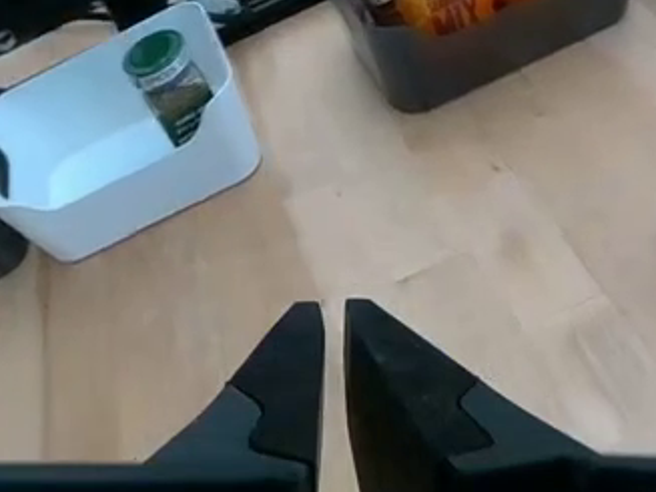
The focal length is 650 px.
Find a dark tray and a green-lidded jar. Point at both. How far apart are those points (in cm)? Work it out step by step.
Dark tray: at (428, 69), depth ≈ 42.8 cm
Green-lidded jar: at (159, 67), depth ≈ 45.8 cm
Difference in the image plane ≈ 18.2 cm
Depth difference = 45.8 - 42.8 = 3.0 cm
Distance = √(difference in the image plane² + depth difference²) = √(18.2² + 3.0²) = 18.4 cm
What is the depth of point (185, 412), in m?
0.378
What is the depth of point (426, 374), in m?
0.077
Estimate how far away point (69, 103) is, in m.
0.530
